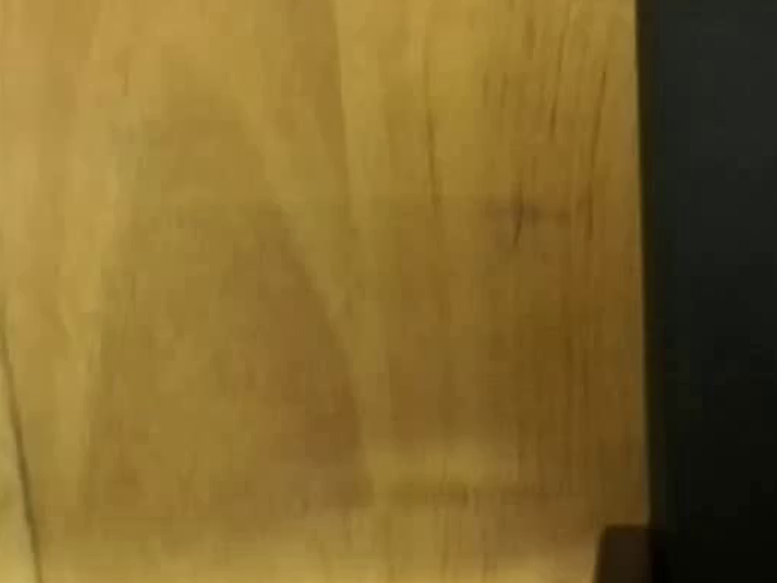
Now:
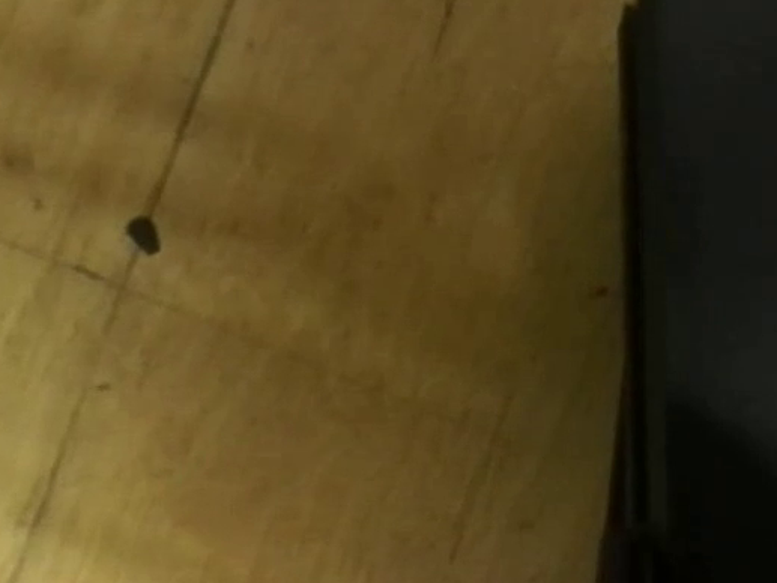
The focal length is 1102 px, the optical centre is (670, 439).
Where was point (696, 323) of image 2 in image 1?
moved
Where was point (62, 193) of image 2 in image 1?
out of view
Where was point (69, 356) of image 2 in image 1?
out of view
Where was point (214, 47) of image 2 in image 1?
out of view
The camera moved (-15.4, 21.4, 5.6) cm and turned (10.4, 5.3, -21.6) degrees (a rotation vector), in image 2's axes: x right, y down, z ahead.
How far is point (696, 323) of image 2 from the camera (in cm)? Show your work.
Same point in image 1: it moved, so can't triangulate
Depth ≈ 13.7 cm
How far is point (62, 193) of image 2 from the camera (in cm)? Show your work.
Same point in image 1: out of view, so can't triangulate
Depth ≈ 19.4 cm
